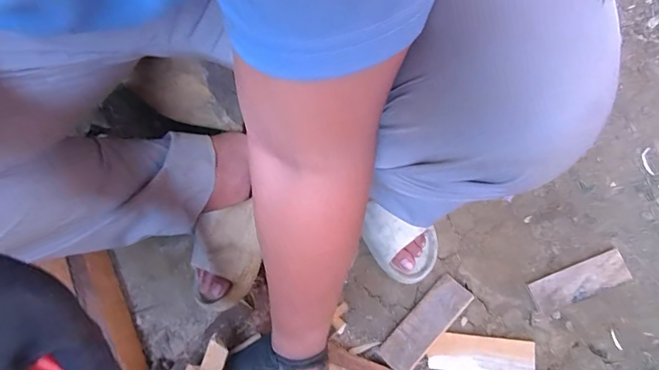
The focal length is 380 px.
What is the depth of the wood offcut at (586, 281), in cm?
66.4
